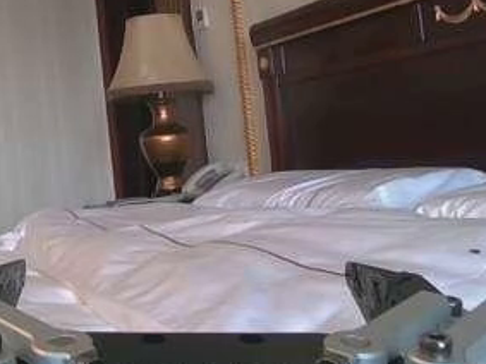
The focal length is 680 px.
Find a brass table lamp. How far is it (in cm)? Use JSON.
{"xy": [158, 64], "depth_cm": 263.9}
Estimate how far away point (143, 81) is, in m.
2.63
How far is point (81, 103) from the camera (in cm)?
398.9
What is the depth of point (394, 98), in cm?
180.5
